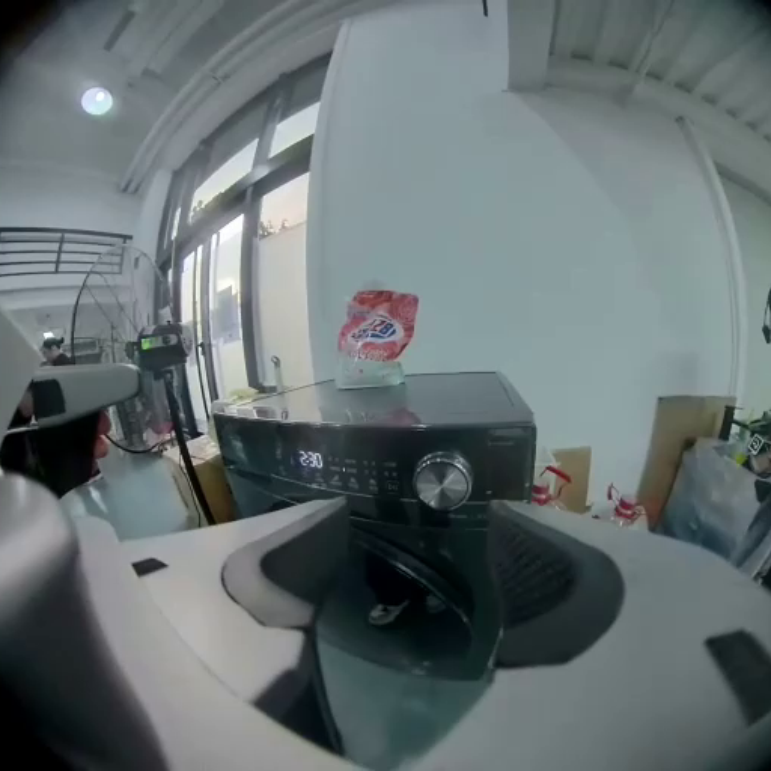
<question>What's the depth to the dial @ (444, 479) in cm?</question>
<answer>23.7 cm.</answer>
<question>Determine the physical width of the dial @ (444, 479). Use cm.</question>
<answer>6.5 cm.</answer>
